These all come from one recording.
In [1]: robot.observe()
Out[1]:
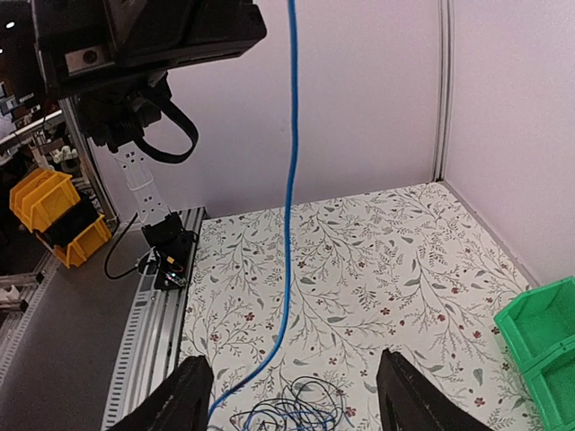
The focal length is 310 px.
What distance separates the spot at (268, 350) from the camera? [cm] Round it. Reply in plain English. The spot at (268, 350) has a depth from the camera of 48 centimetres.
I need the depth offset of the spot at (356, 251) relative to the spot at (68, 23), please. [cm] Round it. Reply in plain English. The range offset of the spot at (356, 251) beyond the spot at (68, 23) is 58 centimetres.
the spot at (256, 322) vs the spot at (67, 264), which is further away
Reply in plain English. As for the spot at (256, 322) and the spot at (67, 264), the farther away is the spot at (67, 264).
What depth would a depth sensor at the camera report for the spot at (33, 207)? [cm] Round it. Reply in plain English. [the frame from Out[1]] The z-distance from the camera to the spot at (33, 207) is 57 centimetres.
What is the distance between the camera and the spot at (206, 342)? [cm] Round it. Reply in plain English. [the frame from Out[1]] The scene depth at the spot at (206, 342) is 51 centimetres.
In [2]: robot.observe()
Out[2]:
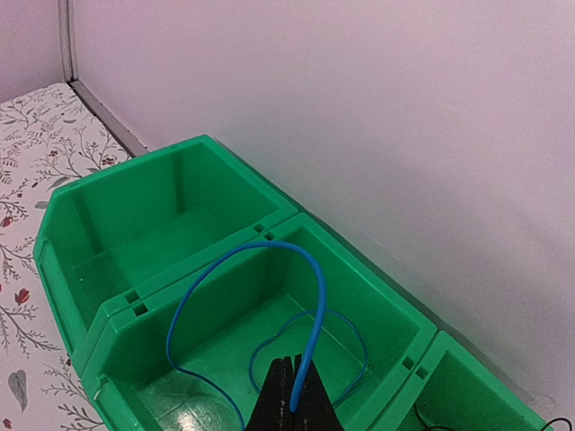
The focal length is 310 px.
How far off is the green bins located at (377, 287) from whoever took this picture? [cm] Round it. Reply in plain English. In camera coordinates, the green bins located at (377, 287) have a depth of 18 centimetres.
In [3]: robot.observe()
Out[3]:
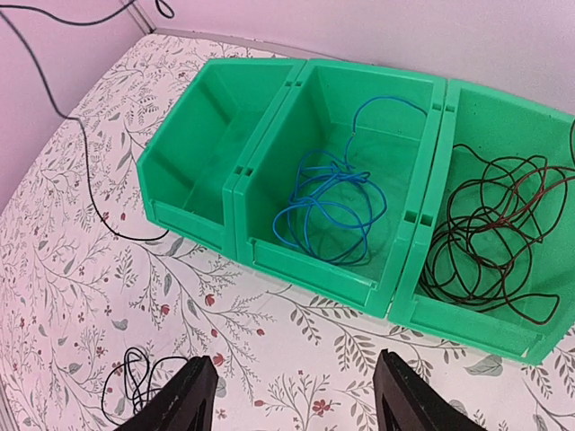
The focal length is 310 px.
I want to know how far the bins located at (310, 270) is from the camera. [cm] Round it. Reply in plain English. The camera is separated from the bins located at (310, 270) by 21 centimetres.
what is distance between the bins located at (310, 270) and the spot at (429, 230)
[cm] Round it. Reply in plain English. The Euclidean distance from the bins located at (310, 270) to the spot at (429, 230) measures 9 centimetres.
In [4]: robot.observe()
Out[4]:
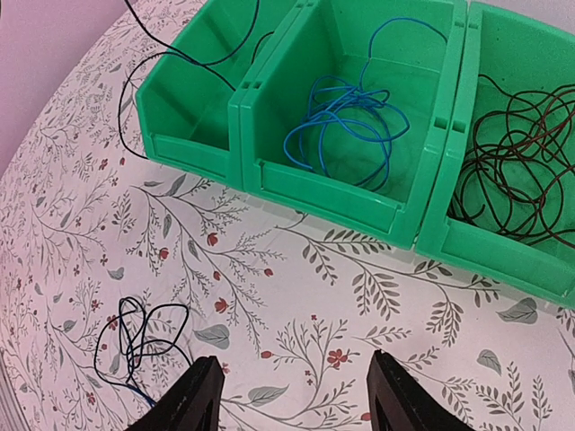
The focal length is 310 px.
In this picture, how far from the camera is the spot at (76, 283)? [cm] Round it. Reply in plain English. Along the camera's viewing axis, the spot at (76, 283) is 29 centimetres out.
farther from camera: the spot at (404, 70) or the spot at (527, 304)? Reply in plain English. For the spot at (404, 70) versus the spot at (527, 304), the deeper object is the spot at (404, 70).
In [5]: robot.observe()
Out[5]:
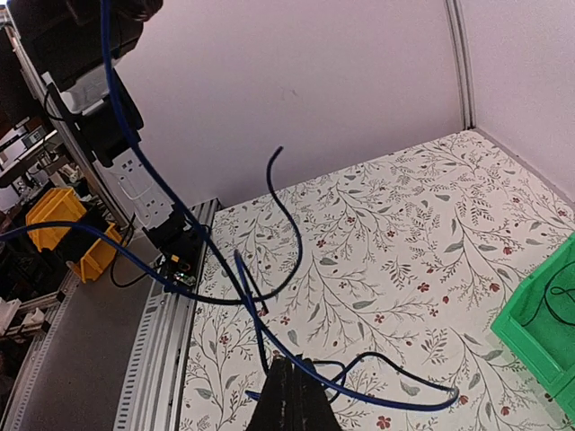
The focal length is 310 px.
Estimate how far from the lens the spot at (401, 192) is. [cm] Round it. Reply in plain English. The camera is separated from the spot at (401, 192) by 58 centimetres.
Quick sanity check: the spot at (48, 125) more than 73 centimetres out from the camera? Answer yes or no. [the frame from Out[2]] No
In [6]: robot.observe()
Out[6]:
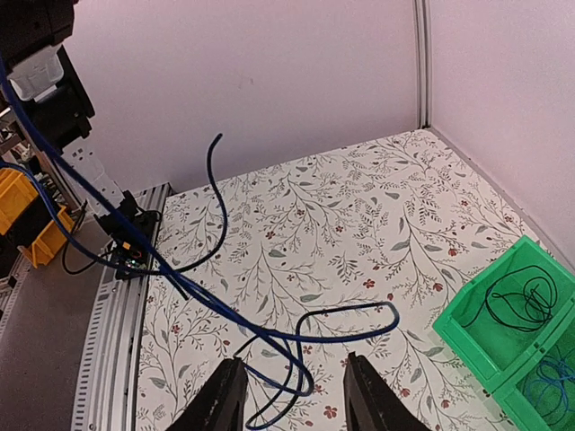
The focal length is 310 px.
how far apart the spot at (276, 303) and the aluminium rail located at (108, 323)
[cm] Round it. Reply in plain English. The vector from the spot at (276, 303) to the aluminium rail located at (108, 323) has a length of 32 centimetres.
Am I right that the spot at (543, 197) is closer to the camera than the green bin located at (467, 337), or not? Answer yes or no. No
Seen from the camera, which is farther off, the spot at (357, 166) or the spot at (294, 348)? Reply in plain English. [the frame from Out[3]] In terms of distance to the camera, between the spot at (357, 166) and the spot at (294, 348) the larger belongs to the spot at (357, 166).
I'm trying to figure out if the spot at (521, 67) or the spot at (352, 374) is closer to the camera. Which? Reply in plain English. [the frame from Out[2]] When the spot at (521, 67) and the spot at (352, 374) are compared by distance to the camera, the closer is the spot at (521, 67).
